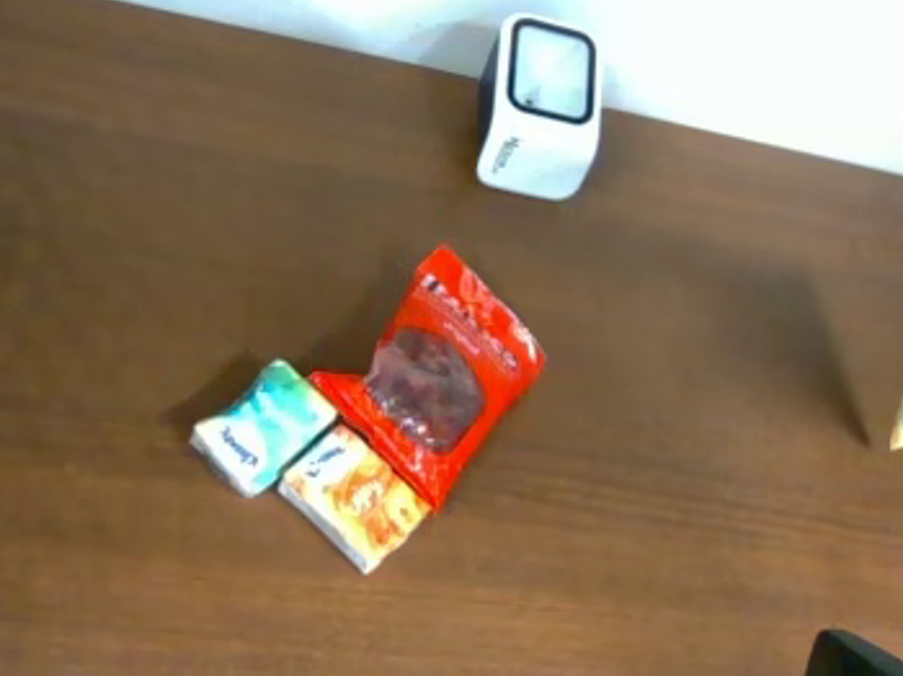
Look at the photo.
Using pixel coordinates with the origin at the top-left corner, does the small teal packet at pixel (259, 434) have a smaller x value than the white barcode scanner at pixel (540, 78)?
yes
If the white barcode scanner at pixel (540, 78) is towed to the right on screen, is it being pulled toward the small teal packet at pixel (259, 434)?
no
